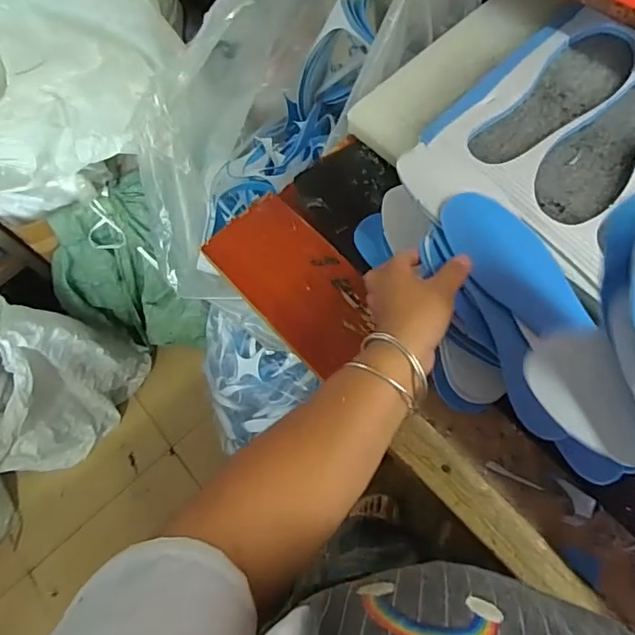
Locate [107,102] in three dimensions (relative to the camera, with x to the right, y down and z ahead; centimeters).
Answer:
(-41.6, -43.0, 100.1)

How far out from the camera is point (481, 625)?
23.6 centimetres

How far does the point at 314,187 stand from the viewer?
60.9 centimetres

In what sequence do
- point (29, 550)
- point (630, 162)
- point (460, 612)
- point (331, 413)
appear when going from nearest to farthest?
point (460, 612) → point (331, 413) → point (630, 162) → point (29, 550)

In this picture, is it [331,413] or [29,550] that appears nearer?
[331,413]

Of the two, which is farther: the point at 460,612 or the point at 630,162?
the point at 630,162

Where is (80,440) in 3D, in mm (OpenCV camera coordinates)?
(-677, 343, 1520)

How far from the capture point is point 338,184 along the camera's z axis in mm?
616

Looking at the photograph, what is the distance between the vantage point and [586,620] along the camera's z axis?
0.276 m

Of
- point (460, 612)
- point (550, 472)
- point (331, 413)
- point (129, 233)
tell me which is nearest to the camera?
point (460, 612)

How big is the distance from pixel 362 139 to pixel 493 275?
27.3 centimetres

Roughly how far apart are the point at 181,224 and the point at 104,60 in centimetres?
52.2

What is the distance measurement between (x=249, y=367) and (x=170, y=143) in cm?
59.6

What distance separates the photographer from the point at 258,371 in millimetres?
1121

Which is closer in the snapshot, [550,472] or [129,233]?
[550,472]

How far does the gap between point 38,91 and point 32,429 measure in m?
0.888

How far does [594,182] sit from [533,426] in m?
0.286

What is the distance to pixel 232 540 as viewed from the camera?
335 millimetres

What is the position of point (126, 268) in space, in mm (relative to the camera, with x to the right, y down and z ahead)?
(-485, -131, 1317)

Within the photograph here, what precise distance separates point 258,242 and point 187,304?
84.3 cm

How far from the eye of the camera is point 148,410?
1613mm

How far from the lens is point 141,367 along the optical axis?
1608 millimetres

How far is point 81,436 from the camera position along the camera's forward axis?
1517mm
